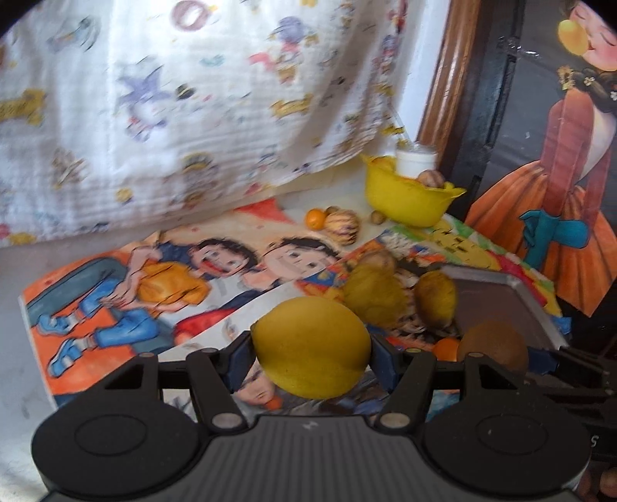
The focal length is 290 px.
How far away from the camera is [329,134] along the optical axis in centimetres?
43.2

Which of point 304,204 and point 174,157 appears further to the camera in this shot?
point 304,204

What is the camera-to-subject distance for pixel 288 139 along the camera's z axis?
33.9 cm

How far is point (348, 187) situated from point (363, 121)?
0.529 feet

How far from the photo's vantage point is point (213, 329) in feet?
0.73

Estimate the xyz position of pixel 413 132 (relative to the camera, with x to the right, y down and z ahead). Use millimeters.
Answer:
(253, -331, 616)

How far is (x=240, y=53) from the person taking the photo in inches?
8.41

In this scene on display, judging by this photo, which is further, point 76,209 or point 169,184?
point 169,184

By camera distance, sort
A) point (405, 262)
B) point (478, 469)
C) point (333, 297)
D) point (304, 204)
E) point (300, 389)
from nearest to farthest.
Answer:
point (478, 469) < point (300, 389) < point (333, 297) < point (405, 262) < point (304, 204)

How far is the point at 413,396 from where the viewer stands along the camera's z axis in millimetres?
70

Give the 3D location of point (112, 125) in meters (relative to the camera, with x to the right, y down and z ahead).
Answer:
(-0.162, -0.116, 0.170)

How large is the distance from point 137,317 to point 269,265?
0.16m

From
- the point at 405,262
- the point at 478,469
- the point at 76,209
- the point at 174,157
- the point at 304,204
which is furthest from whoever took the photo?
the point at 304,204

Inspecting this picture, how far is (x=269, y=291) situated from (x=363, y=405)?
5.85 inches

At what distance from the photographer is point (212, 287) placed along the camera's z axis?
0.27 m

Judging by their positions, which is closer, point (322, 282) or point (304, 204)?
point (322, 282)

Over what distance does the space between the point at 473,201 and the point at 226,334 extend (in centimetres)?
84.1

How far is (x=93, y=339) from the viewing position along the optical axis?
174 mm

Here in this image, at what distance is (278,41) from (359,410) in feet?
1.16

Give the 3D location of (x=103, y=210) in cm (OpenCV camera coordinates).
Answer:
(-18.7, -5.1, 20.3)

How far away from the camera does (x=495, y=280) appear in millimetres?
411

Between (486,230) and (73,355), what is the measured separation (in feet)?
3.24

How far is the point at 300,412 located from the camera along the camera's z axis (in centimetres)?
17.9
